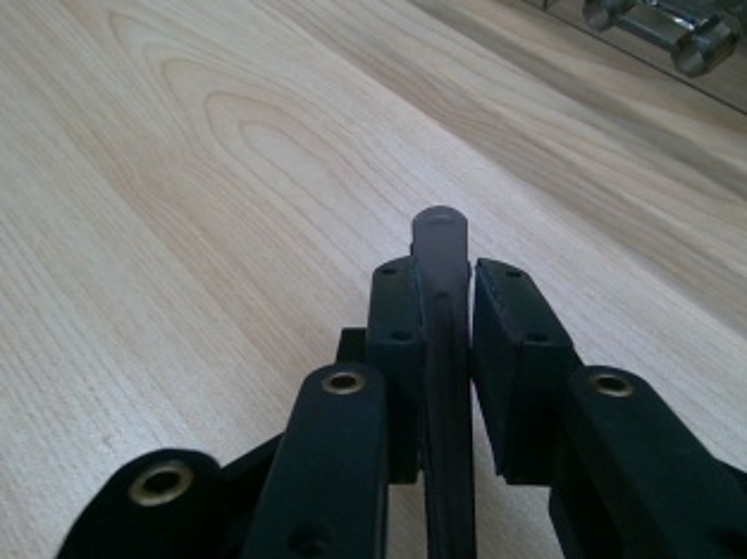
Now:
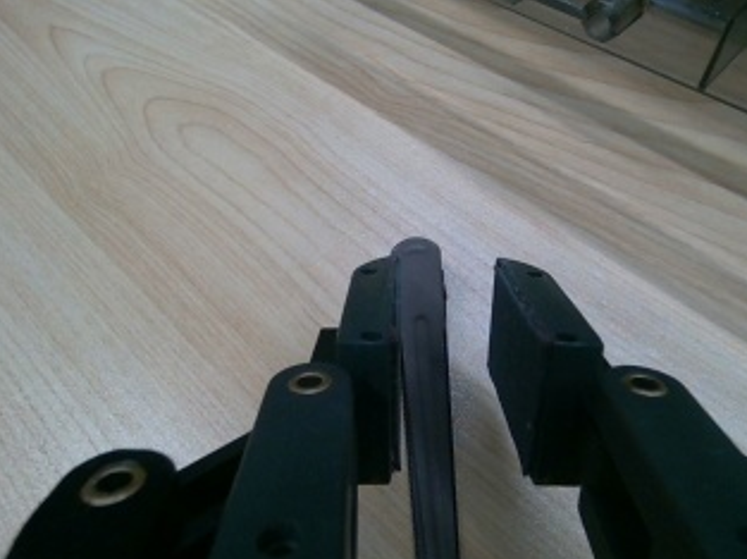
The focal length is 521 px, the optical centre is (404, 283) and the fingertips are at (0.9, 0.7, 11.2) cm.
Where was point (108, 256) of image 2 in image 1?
[170, 251]
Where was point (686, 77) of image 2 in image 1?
out of view
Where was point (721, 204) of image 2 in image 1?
out of view
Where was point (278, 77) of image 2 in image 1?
[339, 80]
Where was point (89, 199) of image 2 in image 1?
[150, 191]
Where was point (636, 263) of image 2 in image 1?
[699, 296]
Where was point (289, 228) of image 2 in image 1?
[352, 234]
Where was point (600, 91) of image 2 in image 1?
[662, 118]
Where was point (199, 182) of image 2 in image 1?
[261, 182]
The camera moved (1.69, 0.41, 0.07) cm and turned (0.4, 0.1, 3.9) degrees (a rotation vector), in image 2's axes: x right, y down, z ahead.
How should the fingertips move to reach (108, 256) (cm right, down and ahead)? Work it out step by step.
Match in image 1: (170, 251)
Lens distortion: small
Without the rotation = (170, 251) rotated by (-0.4, -0.1, -3.9) degrees = (167, 271)
Disparity in x = 167 − 108 = 59 px
Pixels from centre = 167 − 404 = -237 px
Depth = (focal length × move right − pixels from centre × move ahead) ÷ disparity = (521 × 1.69 − (-237) × 0.07) ÷ 59 = (880.49 − (-16.59)) ÷ 59 = 897.08 ÷ 59 = 15.2 cm
Right of the camera = (x − centre x) × depth ÷ focal length = (108 − 404) × 15.2 ÷ 521 = -8.6 cm
Down from the camera = (y − centre y) × depth ÷ focal length = (256 − 283) × 15.2 ÷ 521 = -0.8 cm
From the fingertips = (right, down, depth) − fingertips = (-8.6, -0.8, 15.2) − (0.9, 0.7, 11.2) = (-9.5, -1.5, 4.0) cm
If I closed now, would that point be between the fingertips? no
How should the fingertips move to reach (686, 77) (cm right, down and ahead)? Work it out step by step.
Match in image 1: out of view, so can't triangulate
Depth by eye ≈ 17.1 cm
Right of the camera = (x − centre x) × depth ÷ focal length = (686 − 404) × 17.1 ÷ 521 = 9.3 cm
Down from the camera = (y − centre y) × depth ÷ focal length = (77 − 283) × 17.1 ÷ 521 = -6.8 cm
From the fingertips = (right, down, depth) − fingertips = (9.3, -6.8, 17.1) − (0.9, 0.7, 11.2) = (8.4, -7.5, 5.9) cm
If I closed now, would that point be between the fingertips? no
